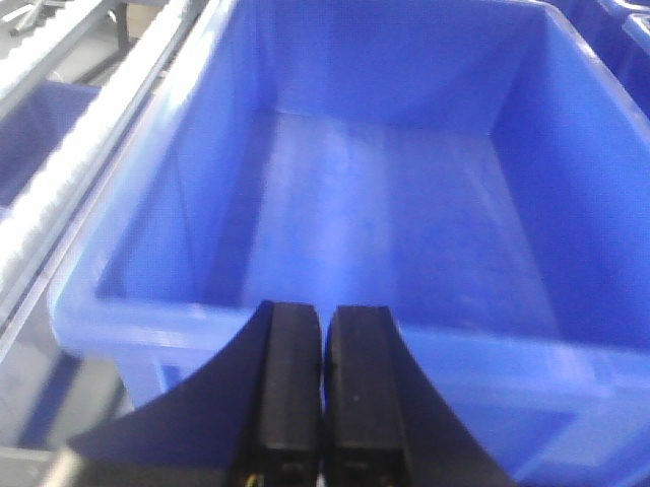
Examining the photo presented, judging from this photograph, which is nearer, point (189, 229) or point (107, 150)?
point (189, 229)

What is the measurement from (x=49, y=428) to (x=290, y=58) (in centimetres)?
44.9

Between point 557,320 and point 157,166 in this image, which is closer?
point 157,166

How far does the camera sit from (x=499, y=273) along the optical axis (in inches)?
18.79

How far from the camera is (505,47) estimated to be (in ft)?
1.884

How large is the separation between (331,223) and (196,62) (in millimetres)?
205

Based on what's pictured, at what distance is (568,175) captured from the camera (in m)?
0.453

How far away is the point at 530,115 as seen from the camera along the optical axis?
21.42 inches

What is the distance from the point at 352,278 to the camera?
45.4 cm

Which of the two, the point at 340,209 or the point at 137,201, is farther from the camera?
the point at 340,209

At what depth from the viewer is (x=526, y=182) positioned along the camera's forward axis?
0.532 m

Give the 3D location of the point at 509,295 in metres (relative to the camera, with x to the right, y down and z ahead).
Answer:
(0.178, 0.068, 0.458)

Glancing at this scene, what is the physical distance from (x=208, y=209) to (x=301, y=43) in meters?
0.264

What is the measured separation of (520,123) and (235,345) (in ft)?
1.800

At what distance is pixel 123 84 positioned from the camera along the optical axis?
0.678m

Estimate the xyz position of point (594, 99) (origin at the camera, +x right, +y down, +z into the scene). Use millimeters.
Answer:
(237, -102, 425)

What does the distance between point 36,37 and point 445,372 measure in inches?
31.18

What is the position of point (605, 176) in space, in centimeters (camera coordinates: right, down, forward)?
(23.0, -3.5, 39.8)

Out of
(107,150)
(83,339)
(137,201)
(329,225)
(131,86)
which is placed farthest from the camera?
(131,86)

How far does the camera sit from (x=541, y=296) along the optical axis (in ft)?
1.505

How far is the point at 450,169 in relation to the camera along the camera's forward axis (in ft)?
1.943

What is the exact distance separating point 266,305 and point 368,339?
2.7 cm

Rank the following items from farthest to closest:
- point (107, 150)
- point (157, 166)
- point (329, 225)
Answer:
point (107, 150) → point (329, 225) → point (157, 166)
